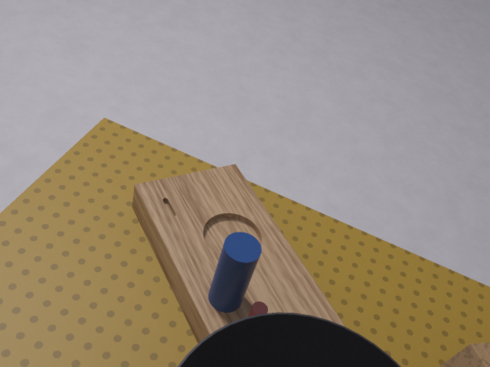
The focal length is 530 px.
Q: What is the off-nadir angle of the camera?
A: ~47°.
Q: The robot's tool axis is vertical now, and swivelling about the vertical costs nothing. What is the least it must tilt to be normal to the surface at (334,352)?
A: ~88°.
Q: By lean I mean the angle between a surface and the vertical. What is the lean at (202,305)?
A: ~90°.
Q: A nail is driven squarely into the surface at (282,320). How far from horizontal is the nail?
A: ~0°.
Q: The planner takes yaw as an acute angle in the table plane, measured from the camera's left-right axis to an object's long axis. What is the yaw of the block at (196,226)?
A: ~62°.
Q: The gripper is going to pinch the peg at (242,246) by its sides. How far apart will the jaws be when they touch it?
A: ~28 millimeters.
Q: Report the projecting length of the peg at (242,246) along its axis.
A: ~66 millimeters.
